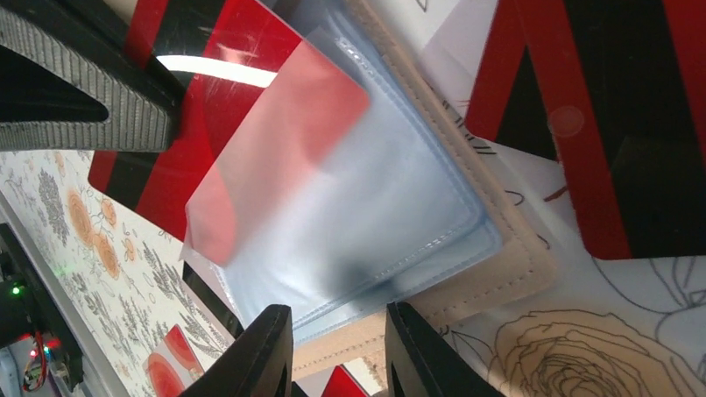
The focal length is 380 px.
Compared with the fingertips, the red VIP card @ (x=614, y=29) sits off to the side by 0.04 meters to the right.
